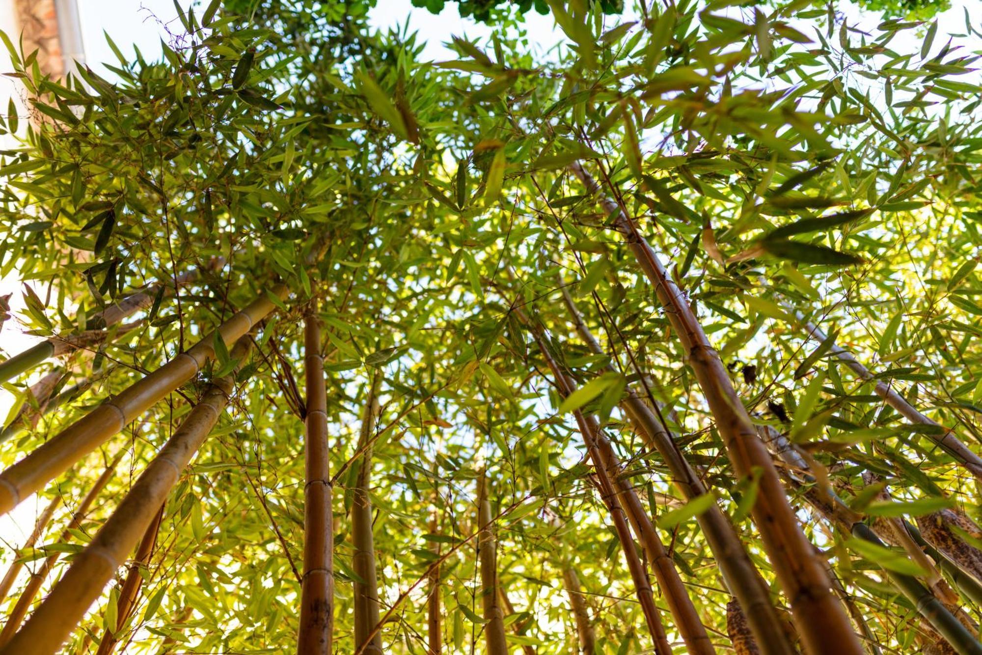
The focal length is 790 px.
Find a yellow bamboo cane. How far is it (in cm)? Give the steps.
Pixel: (130, 585)
Opposite edges: (103, 654), (162, 506)
Apparent span = sqrt((162 - 103)**2 + (654 - 506)**2) = 159 px
Real span ~ 69.6 cm
Depth = focal length * real span / apparent span = 790 * 69.6 / 159 = 345.8 cm
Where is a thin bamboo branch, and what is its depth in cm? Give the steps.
Pixel: (579, 611)
Opposite edges: (567, 563), (591, 654)
Apparent span = sqrt((591 - 567)**2 + (654 - 563)**2) = 94 px
Real span ~ 49.7 cm
Depth = focal length * real span / apparent span = 790 * 49.7 / 94 = 417.7 cm
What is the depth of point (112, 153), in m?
3.676
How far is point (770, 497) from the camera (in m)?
2.039
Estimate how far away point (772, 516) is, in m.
2.022
